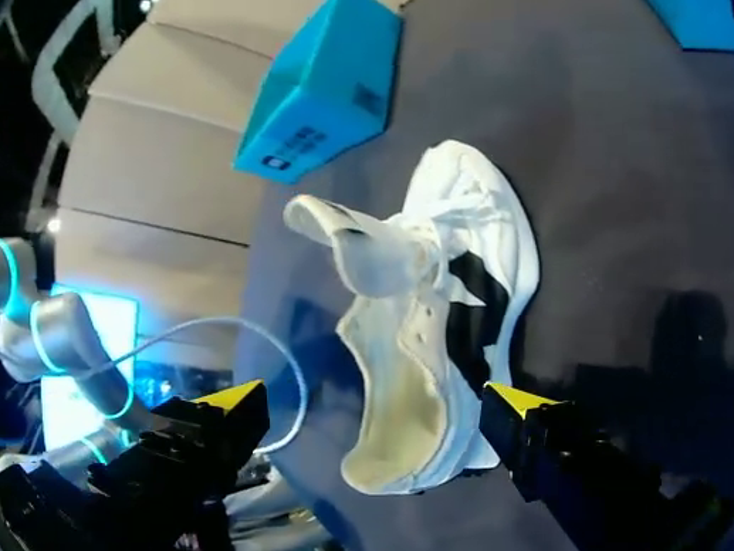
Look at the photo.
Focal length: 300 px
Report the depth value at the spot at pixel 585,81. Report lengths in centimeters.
Around 17.4 cm.
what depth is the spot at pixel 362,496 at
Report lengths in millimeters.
That's 315 mm.
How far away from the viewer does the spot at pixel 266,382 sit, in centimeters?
It's roughly 60.6 cm from the lens.
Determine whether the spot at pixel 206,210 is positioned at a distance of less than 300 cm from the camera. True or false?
true
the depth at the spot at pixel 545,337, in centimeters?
Around 19.5 cm.
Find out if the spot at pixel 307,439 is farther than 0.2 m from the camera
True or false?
true
